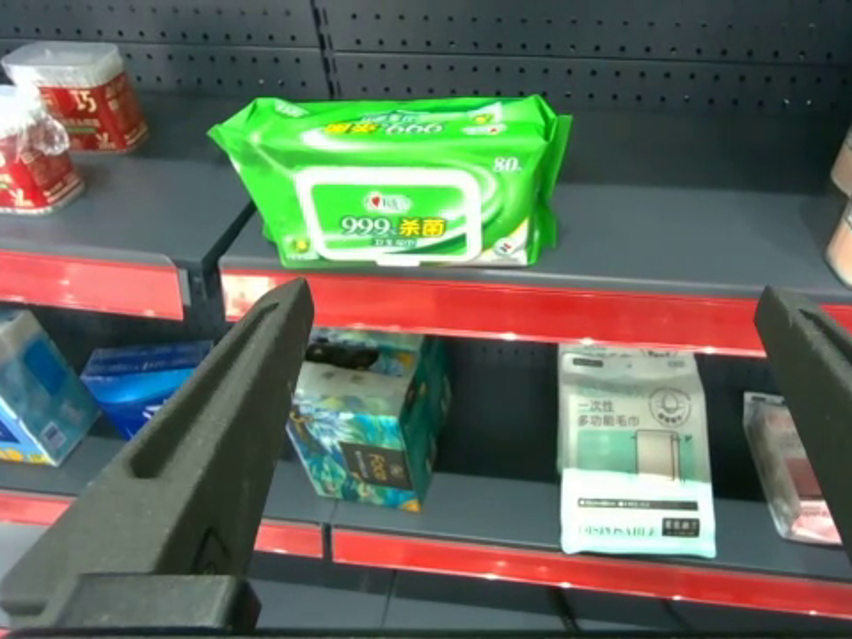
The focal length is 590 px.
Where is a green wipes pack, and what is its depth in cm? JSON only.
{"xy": [391, 183], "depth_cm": 34.8}
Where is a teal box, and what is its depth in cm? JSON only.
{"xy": [371, 391], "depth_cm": 58.0}
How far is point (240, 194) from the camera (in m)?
0.476
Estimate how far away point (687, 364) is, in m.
0.740
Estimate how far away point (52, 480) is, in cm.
71.0
